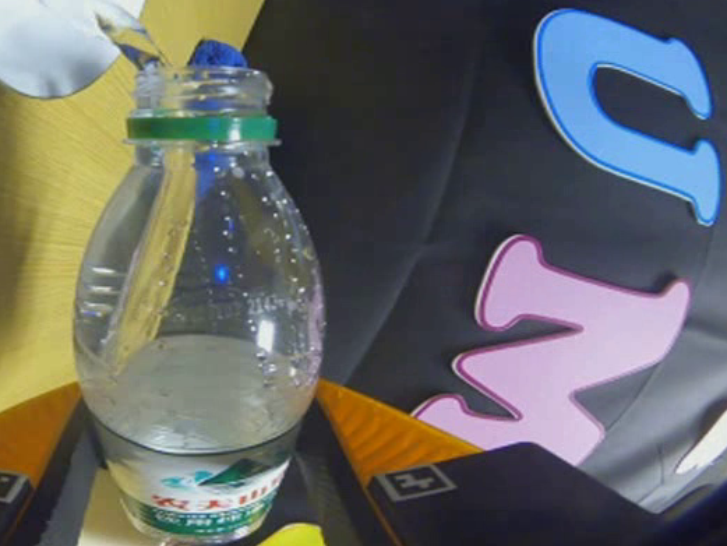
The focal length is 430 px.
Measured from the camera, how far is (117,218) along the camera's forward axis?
0.271 feet

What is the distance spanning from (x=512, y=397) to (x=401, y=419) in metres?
0.395

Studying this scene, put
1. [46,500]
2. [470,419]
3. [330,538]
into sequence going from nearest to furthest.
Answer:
[46,500]
[330,538]
[470,419]

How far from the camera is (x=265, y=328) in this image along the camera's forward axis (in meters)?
0.094

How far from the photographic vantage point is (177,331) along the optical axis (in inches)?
3.35

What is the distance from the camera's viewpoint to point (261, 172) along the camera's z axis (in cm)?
9.4

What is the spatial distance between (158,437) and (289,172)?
0.425 metres

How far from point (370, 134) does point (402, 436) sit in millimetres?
428

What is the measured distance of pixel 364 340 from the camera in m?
0.457

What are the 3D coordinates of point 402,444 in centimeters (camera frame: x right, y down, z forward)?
(1.5, 5.3, 10.7)

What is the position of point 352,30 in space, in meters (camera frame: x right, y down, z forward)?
(0.019, -0.369, 0.493)

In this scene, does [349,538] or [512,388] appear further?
[512,388]

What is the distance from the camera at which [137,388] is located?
8.6 cm

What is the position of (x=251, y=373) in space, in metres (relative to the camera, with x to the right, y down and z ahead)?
(-0.025, 0.027, 0.095)

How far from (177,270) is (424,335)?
398mm

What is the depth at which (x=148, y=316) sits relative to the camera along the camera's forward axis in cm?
8.3

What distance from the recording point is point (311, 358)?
11.1 centimetres

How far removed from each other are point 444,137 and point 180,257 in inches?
17.69

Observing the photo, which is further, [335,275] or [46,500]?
[335,275]

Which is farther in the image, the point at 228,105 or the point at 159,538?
the point at 159,538

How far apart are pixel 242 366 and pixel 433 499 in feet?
0.194

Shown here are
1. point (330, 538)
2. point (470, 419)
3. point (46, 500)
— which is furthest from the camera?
point (470, 419)

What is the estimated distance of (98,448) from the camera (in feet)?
0.351
